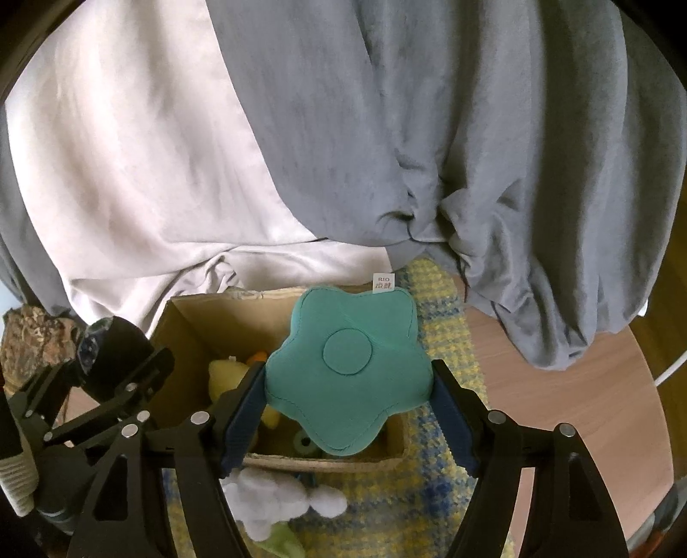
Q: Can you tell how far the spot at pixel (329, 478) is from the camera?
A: 25.0 centimetres
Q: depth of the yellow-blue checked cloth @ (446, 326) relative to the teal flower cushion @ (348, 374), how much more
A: 27.3 centimetres
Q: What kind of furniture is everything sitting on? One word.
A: Table
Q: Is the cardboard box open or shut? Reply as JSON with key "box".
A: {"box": "open"}
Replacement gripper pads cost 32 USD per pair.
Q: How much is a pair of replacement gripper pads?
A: A pair of replacement gripper pads costs 32 USD.
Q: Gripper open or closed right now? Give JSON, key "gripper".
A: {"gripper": "open"}
